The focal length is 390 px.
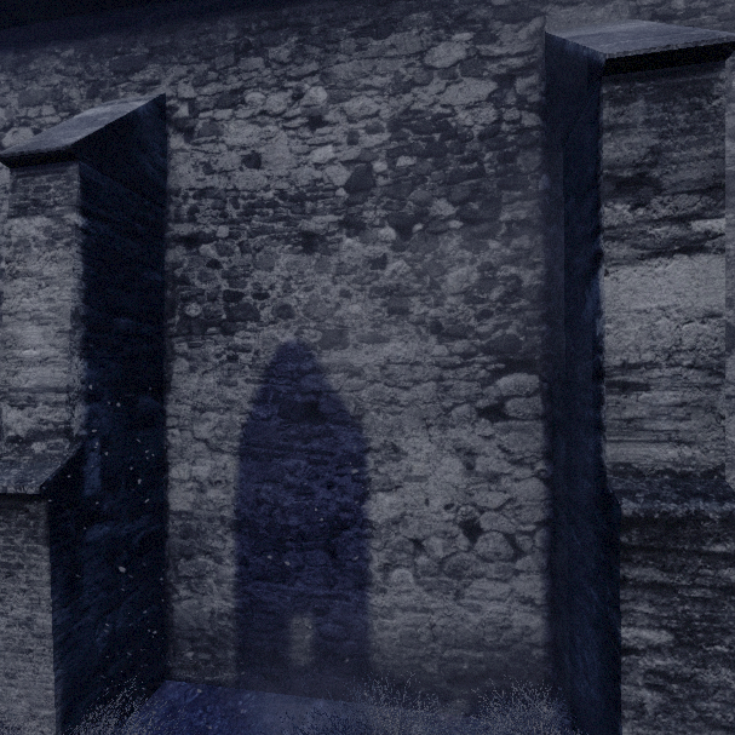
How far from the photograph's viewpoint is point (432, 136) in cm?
352

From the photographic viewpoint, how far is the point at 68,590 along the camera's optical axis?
291 cm

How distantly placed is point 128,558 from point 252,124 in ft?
13.9

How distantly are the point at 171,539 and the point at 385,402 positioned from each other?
8.48ft

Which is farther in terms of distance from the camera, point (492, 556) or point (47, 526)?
point (492, 556)

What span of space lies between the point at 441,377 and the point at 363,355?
2.41ft

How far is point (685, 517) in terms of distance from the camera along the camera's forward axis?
78.2 inches

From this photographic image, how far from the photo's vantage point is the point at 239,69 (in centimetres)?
388

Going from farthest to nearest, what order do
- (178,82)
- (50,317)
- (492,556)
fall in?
(178,82)
(492,556)
(50,317)

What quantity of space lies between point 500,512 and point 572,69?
3417 mm

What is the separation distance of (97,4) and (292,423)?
4.74 metres

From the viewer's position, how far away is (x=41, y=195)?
310cm

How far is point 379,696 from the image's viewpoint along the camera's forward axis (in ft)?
11.5

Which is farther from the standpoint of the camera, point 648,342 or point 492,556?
point 492,556

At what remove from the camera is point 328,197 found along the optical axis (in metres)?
3.69

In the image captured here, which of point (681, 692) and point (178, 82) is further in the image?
point (178, 82)

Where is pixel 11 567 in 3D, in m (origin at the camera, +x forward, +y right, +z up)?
(2.84, -2.59, -1.45)

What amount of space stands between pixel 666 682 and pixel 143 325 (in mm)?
4571

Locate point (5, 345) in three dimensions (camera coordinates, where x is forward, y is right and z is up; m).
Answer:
(3.06, -2.81, 0.17)

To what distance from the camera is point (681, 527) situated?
1999 mm

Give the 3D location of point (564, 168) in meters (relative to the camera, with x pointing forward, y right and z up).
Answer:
(2.94, 1.50, 1.50)

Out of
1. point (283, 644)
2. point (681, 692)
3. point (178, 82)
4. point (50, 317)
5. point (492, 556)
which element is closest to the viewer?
point (681, 692)

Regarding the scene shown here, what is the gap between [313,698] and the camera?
3600 millimetres
